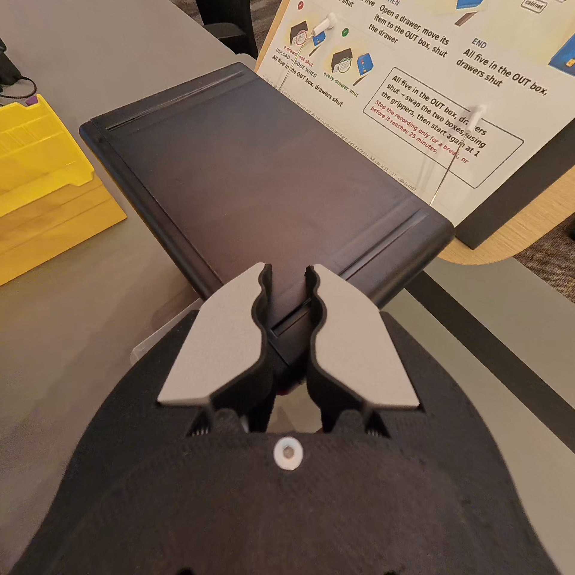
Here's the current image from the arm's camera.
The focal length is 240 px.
Query: How much farther from the camera is the point at (231,168) than the point at (289,439)?
A. 6 cm
B. 13 cm
C. 8 cm
Result: B
Query: Would you say the point at (564,320) lies more than 80 cm from where the camera is?
A. No
B. Yes
Result: A
Query: Say the depth of the point at (219,155).
A. 9 cm
B. 18 cm
C. 5 cm
Result: B
Query: Length of the straight line joining the point at (564,320) and the point at (161,403)?
A. 153 cm
B. 54 cm
C. 91 cm
Result: B
Query: what is distance of the point at (461,298) to the camera
A. 37 cm
B. 17 cm
C. 8 cm
Result: A
